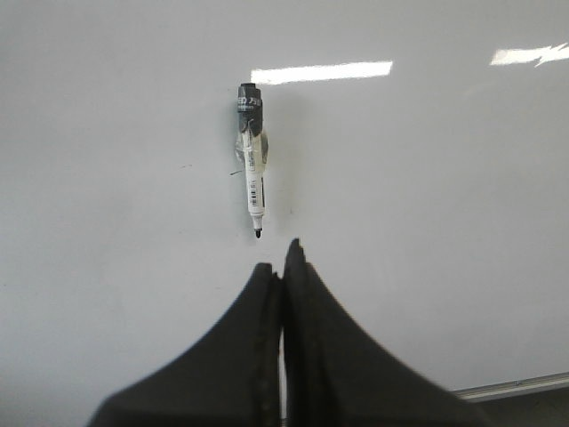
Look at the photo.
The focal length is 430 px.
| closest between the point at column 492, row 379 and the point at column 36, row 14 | the point at column 36, row 14 |
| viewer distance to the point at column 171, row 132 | 38.5 cm |
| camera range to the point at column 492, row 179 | 43.2 cm |
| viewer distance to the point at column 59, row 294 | 40.0 cm |
